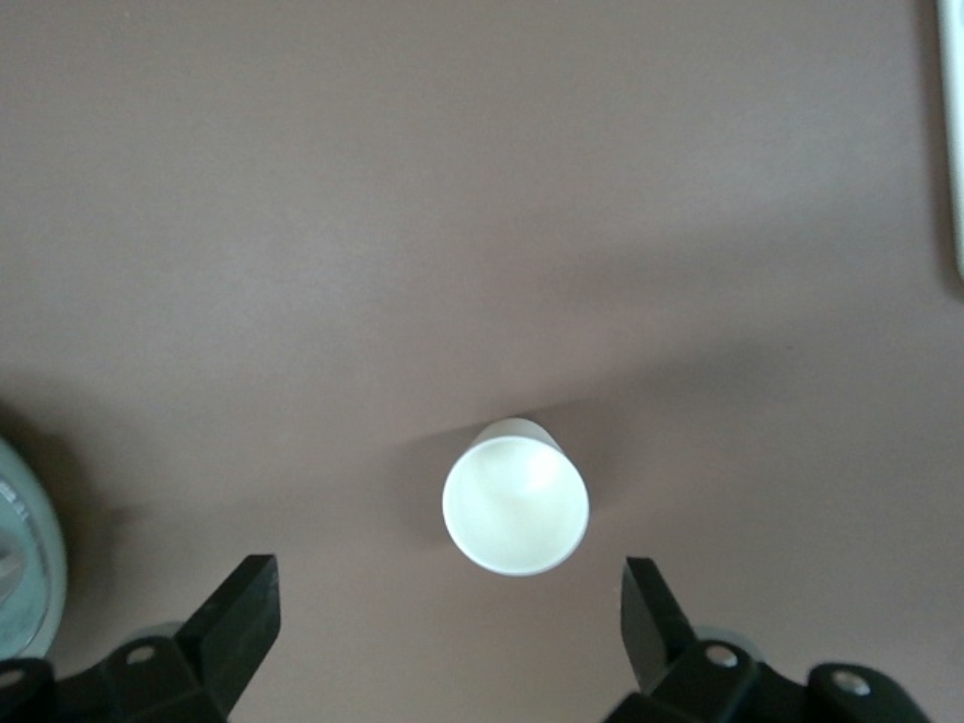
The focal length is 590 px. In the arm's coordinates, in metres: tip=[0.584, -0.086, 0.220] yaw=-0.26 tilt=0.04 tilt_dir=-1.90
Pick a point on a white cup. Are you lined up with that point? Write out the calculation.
White cup: pixel (512, 499)
Going straight down, the gripper lands at: (468, 451)
Gap right in the picture ≈ 0.026 m
Gap up in the picture ≈ -0.052 m
Picture right, in the arm's axes = (cos(yaw), sin(yaw)) = (cos(-0.26), sin(-0.26)) = (0.966, -0.257)
Picture up, in the arm's axes = (-sin(yaw), cos(yaw)) = (0.257, 0.966)
Move = gap right * picture right + gap up * picture up = 0.026 * (0.966, -0.257) + (-0.052) * (0.257, 0.966) = (0.012, -0.057) m
Goal = tip + move = (0.584, -0.086) + (0.012, -0.057) = (0.596, -0.143) m
Length of the move = sqrt(0.012^2 + (-0.057)^2) = 0.058 m
Lined up (within 0.02 m)? 0.058 >= 0.02, so no
